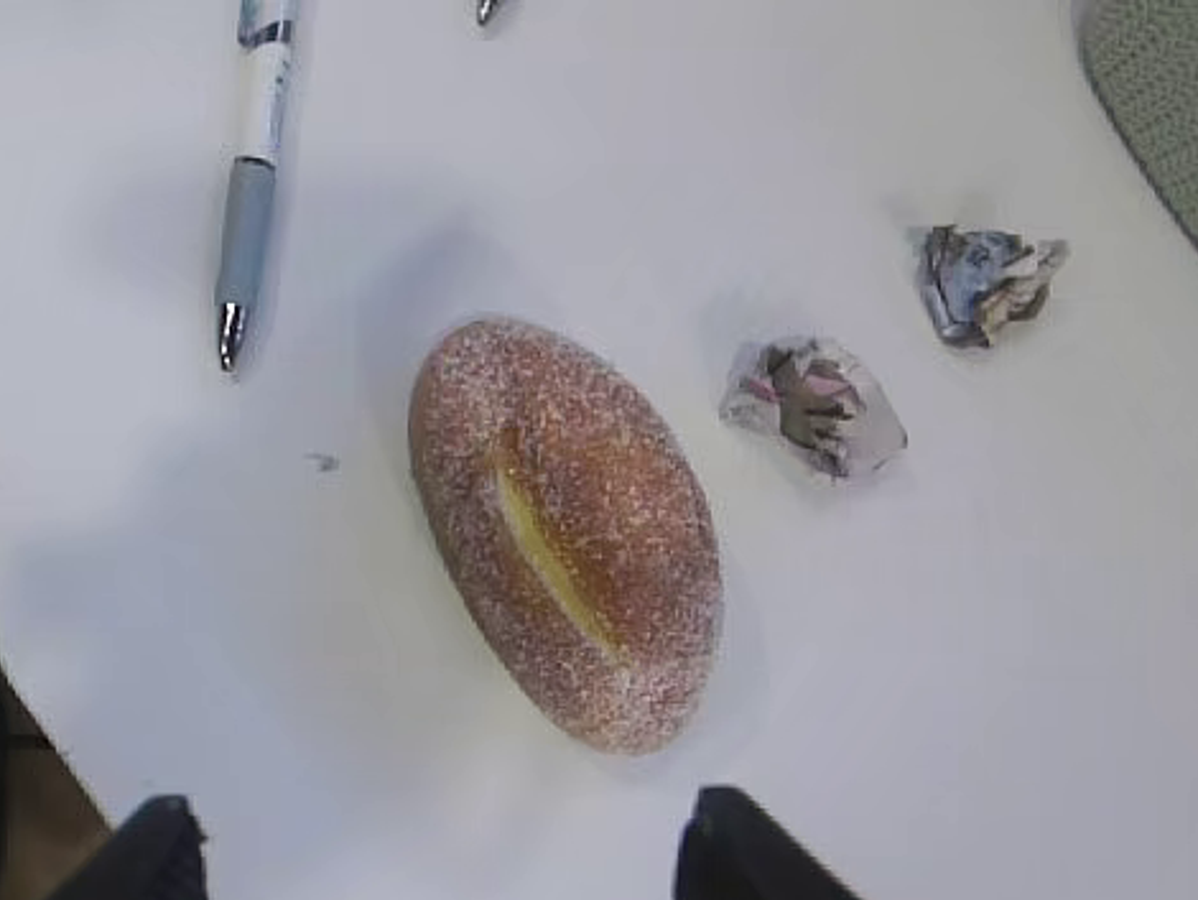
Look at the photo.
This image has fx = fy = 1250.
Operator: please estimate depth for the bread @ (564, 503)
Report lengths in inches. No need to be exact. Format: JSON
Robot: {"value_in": 11}
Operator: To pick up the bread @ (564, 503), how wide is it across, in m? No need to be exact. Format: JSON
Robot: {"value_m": 0.06}
